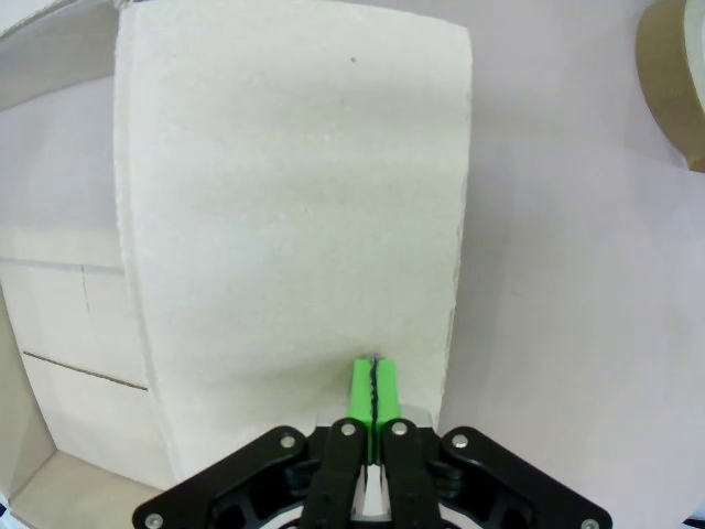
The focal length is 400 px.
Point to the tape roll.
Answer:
(674, 78)

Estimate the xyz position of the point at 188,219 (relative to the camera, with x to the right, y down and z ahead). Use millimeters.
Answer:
(-49, -16, 108)

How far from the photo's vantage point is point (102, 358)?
25.4 cm

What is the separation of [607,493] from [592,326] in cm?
17.9

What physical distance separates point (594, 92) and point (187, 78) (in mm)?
198

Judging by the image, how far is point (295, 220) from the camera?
0.375 ft

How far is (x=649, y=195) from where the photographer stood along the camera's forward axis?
18.2 centimetres

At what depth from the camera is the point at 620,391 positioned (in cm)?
22.2

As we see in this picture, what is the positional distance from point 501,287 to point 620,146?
109mm

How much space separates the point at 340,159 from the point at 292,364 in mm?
68

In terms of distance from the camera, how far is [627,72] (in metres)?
0.163

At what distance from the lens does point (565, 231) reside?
0.642 feet

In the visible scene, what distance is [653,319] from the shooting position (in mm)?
204

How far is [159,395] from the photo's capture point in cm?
12.3

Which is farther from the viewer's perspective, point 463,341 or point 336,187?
point 463,341

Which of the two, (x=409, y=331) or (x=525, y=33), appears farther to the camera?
(x=525, y=33)

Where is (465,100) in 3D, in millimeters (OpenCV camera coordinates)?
(35, -54, 111)

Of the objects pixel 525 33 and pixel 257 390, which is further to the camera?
pixel 525 33
